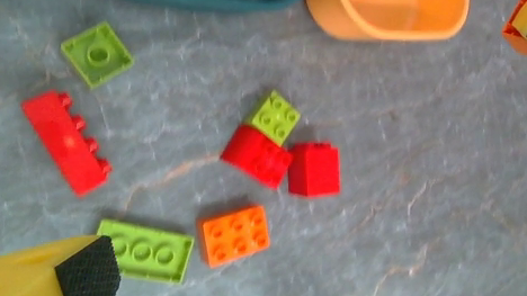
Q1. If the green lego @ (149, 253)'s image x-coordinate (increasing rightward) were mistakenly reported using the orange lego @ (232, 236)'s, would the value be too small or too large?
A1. too large

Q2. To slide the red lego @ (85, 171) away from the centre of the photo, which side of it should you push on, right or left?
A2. right

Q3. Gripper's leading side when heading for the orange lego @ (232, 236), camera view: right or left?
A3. left

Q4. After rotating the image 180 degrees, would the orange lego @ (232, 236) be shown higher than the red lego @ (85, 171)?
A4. yes

